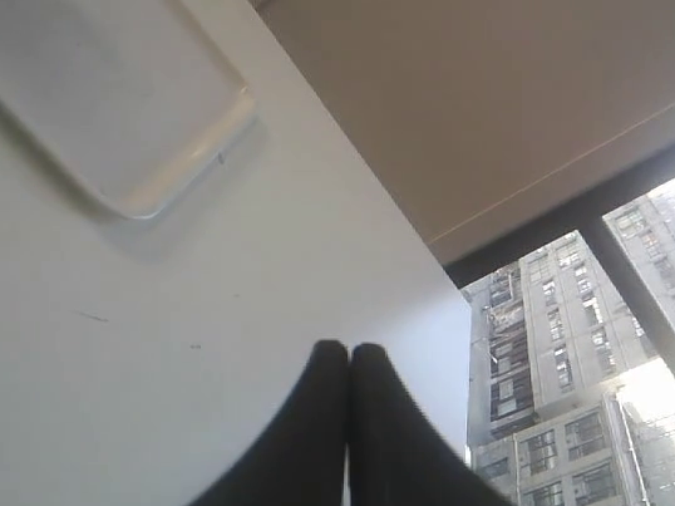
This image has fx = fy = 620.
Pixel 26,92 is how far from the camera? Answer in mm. ~345 millimetres
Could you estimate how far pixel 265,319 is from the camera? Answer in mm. ~402 millimetres
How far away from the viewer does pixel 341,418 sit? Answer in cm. ~9.4 centimetres
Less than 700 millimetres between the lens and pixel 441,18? no
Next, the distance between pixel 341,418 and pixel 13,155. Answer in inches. ~11.1 inches
